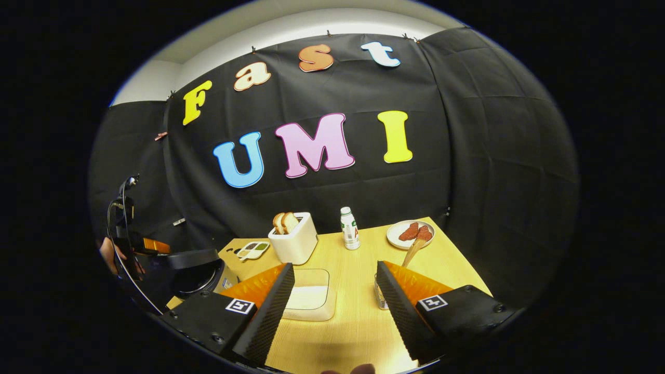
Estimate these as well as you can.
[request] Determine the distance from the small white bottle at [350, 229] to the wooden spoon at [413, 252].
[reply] approx 31.2 centimetres
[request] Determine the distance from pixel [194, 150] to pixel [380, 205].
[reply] approx 122.7 centimetres
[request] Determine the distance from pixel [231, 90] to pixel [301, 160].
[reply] approx 71.9 centimetres
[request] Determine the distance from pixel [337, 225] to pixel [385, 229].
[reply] approx 28.2 centimetres
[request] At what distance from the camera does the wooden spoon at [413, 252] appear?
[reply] That's 33.4 centimetres.
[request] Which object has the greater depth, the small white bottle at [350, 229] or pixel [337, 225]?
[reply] The more distant is pixel [337, 225].
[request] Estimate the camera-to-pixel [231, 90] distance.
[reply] Around 71.1 centimetres.
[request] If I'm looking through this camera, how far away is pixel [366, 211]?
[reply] I'd estimate 90.4 centimetres.
